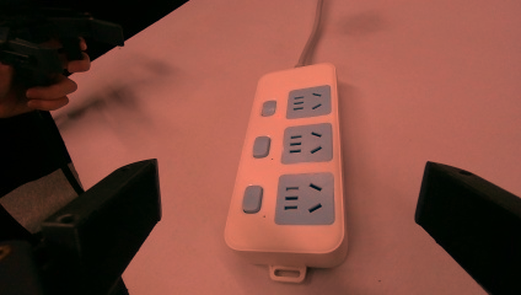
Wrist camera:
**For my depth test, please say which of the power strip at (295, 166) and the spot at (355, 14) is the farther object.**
I think the spot at (355, 14).

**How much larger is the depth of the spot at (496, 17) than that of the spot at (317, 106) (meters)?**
Around 0.038 m deeper.

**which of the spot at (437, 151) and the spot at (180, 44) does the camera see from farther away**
Farther: the spot at (180, 44)

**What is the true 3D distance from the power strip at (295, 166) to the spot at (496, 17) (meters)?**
It's about 0.240 m.

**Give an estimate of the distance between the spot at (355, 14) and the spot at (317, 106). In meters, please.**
Somewhere around 0.194 m.

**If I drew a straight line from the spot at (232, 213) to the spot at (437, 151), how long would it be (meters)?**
They're about 0.144 m apart.

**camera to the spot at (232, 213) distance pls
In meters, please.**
Approximately 0.169 m.

